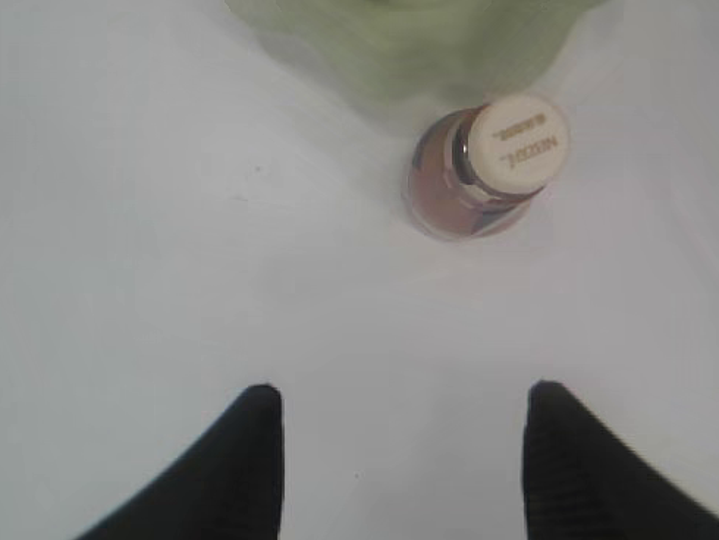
Of pixel 349,278 and pixel 520,109, which has the smaller depth?
[A] pixel 349,278 [B] pixel 520,109
Answer:
B
